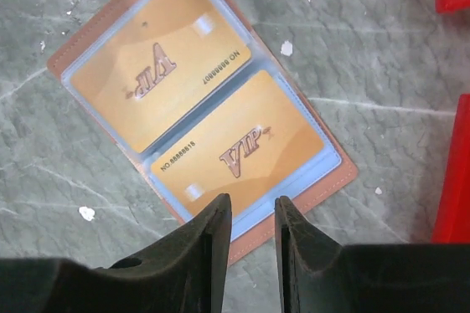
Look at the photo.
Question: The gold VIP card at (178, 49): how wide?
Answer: 5.6 cm

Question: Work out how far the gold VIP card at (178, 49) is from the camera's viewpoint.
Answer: 17.2 cm

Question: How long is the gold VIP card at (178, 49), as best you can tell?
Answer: 8.6 cm

